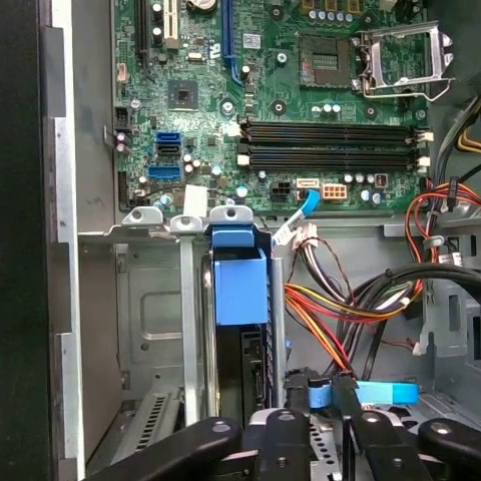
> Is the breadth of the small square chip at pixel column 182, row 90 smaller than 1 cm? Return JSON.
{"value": false}
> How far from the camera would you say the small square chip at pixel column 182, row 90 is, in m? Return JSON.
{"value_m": 0.295}
